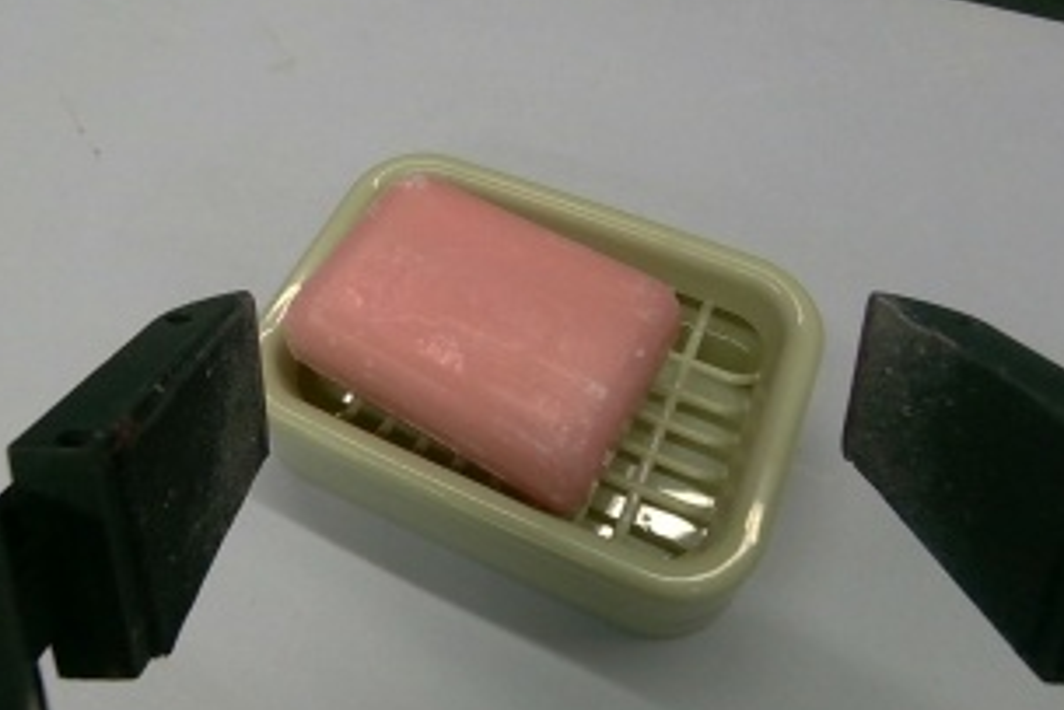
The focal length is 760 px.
How wide is the pink soap bar, for grasping purposes?
=> About 2.1 inches
So how far away from us is the soap dish in this picture?
=> About 5.8 inches
Give me a length estimate for the pink soap bar.
=> About 2.9 inches
Estimate how far the pink soap bar at pixel (x=474, y=320) lies from the soap dish at pixel (x=645, y=561) in the physical scene.
=> About 2.3 inches
In this picture, how far from the camera is the pink soap bar?
=> About 6.4 inches
